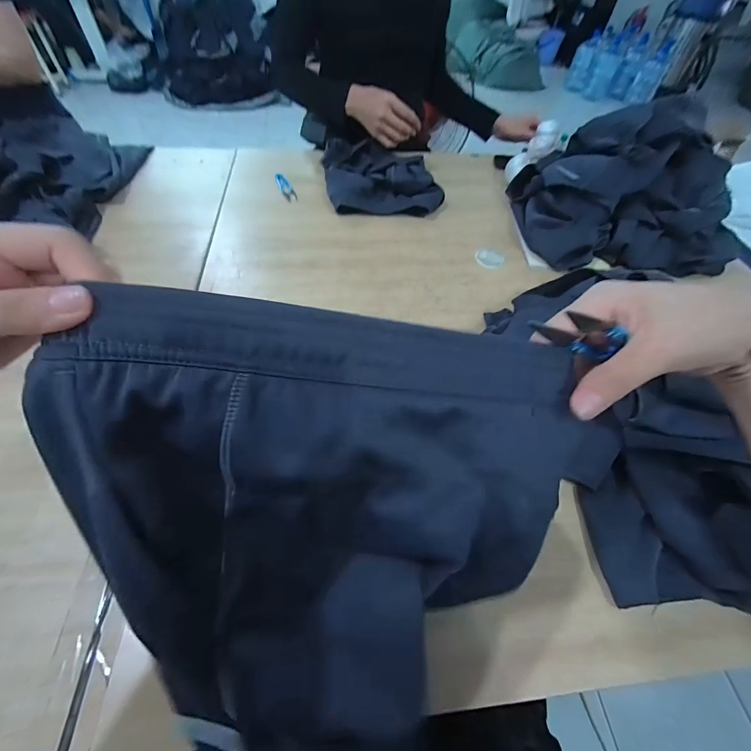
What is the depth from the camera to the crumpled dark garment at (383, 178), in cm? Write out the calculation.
Edges: (325, 184), (442, 188)
Real size across the view ≈ 29.1 cm
Size in the image = sqrt((442 - 325)^2 + (188 - 184)^2) = 117 px
Focal length ≈ 340 px
Distance = focal length * real size / size in the image = 340 * 29.1 / 117 = 84.6 cm
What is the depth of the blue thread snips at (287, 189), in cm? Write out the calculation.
Edges: (276, 173), (293, 201)
Real size across the view ≈ 8.1 cm
Size in the image = sqrt((293 - 276)^2 + (201 - 173)^2) = 33 px
Distance = focal length * real size / size in the image = 340 * 8.1 / 33 = 83.5 cm
